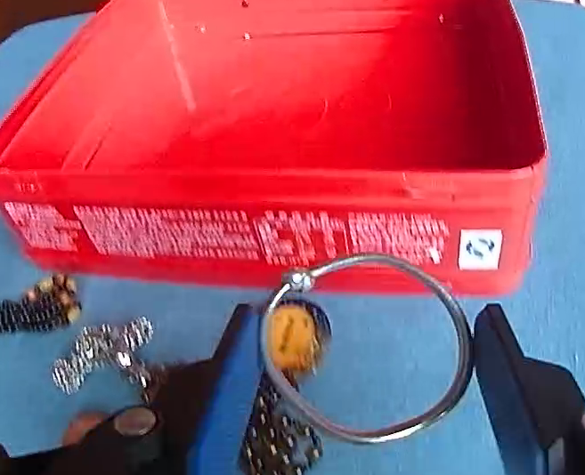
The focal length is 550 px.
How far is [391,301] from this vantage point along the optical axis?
8.80 inches

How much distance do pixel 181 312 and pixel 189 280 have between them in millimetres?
16

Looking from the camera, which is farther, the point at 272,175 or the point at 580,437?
the point at 272,175

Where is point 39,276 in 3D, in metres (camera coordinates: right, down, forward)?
(-0.134, 0.022, 0.267)

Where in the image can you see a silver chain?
(104, 356)

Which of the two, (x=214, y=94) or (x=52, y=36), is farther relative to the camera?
(x=52, y=36)

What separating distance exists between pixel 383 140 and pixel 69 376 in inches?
7.84

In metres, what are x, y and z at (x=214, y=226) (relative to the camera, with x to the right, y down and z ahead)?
(-0.031, -0.004, 0.213)

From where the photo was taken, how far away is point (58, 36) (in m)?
0.474

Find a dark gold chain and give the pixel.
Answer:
[278,440]

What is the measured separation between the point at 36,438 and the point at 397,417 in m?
0.150

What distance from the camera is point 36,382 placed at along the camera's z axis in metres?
0.224

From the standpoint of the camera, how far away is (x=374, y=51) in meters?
0.354

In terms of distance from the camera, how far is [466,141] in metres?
0.280

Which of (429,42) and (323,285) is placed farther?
(429,42)

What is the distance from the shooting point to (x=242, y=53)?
380 millimetres

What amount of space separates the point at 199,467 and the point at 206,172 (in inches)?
5.18

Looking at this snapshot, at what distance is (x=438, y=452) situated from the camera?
0.582 feet

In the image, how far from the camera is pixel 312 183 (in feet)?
0.606

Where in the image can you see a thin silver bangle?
[367, 438]
